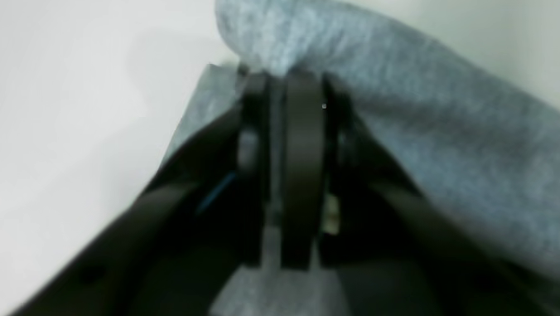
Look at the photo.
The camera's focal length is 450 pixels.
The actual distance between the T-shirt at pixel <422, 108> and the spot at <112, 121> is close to 0.11 meters.
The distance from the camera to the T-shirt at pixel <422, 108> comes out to 0.15 meters.
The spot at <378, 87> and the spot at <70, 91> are 0.11 meters apart.
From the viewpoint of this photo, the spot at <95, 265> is 0.07 meters away.
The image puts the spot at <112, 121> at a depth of 0.17 meters.
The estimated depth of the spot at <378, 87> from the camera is 0.15 meters.
